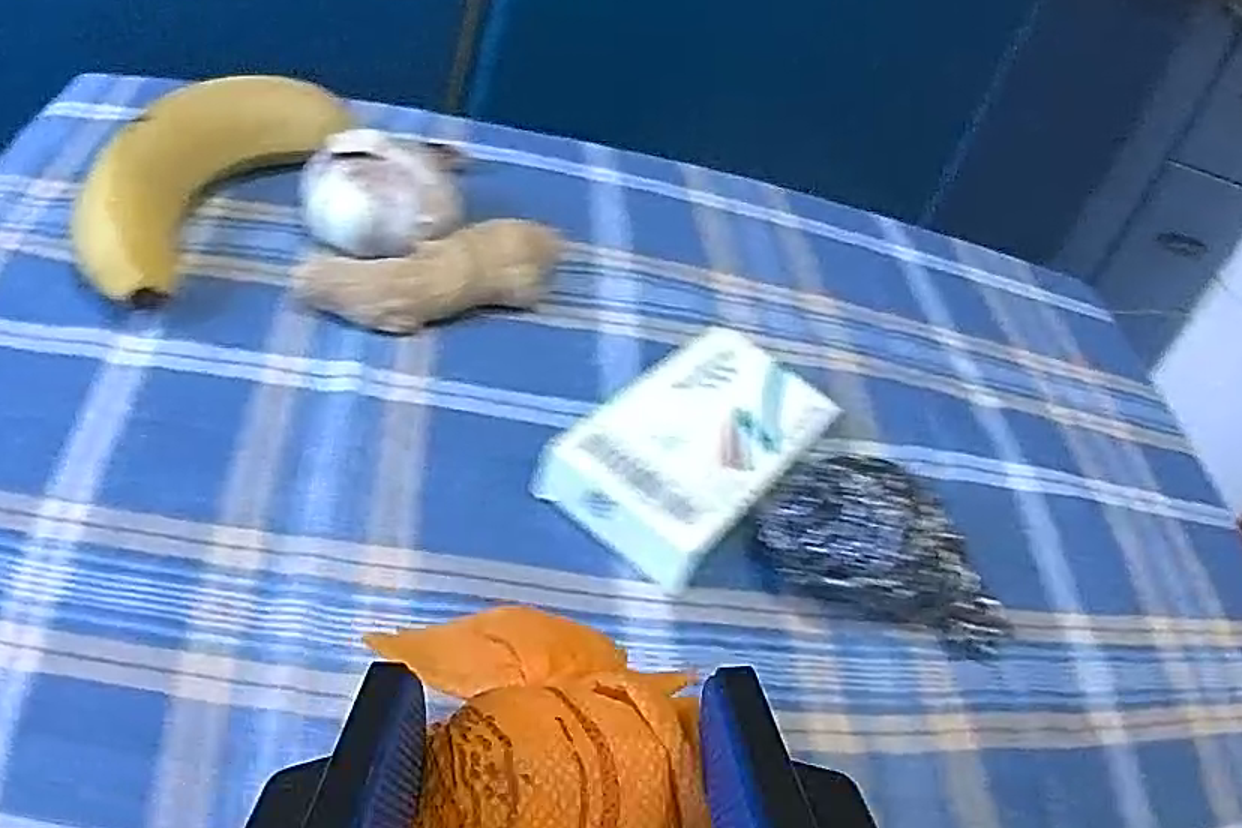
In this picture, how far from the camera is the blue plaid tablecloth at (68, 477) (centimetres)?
21.9 cm, roughly.
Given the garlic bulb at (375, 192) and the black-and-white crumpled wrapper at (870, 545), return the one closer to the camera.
That's the black-and-white crumpled wrapper.
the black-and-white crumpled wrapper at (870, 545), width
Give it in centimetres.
It's about 4.1 cm across.
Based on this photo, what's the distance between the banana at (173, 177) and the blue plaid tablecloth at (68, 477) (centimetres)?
12.0 cm
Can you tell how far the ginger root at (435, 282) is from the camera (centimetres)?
That's 28.8 cm.
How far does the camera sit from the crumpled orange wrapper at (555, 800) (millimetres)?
Around 112 mm.
